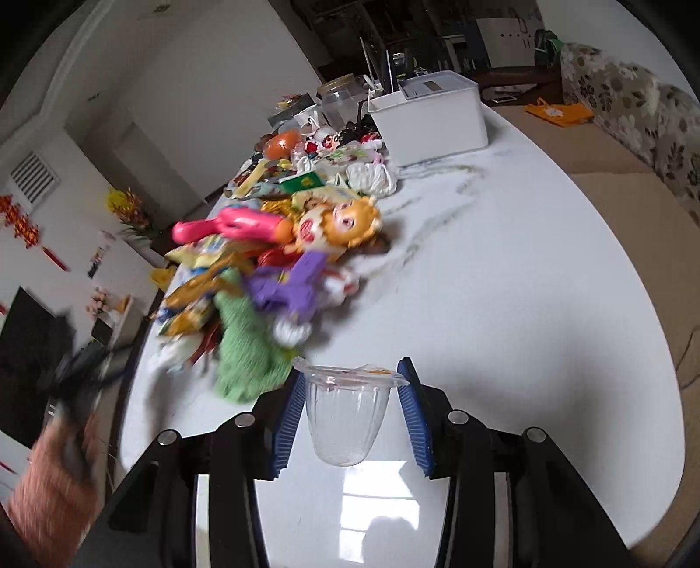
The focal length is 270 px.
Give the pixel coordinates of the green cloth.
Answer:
[247,354]

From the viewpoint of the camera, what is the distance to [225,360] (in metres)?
0.212

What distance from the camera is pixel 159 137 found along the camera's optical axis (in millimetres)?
2439

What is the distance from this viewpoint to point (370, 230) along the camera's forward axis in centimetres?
26.4

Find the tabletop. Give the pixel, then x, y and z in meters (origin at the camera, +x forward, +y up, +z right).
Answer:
[525,306], at (0.192, -0.003, 0.144)

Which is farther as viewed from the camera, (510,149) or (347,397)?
(510,149)

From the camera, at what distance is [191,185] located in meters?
3.226

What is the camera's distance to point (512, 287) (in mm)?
206

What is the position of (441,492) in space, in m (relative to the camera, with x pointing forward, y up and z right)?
(0.146, -0.132, 0.062)

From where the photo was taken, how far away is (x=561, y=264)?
19.2 cm

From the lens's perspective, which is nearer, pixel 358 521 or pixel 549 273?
pixel 358 521

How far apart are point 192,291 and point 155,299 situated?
2864 millimetres

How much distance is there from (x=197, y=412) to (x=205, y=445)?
0.280 m

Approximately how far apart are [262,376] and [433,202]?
0.272m

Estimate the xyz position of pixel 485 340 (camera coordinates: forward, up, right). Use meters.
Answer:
(0.194, -0.029, 0.105)

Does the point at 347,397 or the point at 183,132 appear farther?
the point at 183,132

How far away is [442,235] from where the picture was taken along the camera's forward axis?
27.1 centimetres

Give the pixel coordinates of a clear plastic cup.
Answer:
[348, 417]

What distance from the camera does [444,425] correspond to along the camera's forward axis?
0.072m

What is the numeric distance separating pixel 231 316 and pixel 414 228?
21.5 centimetres
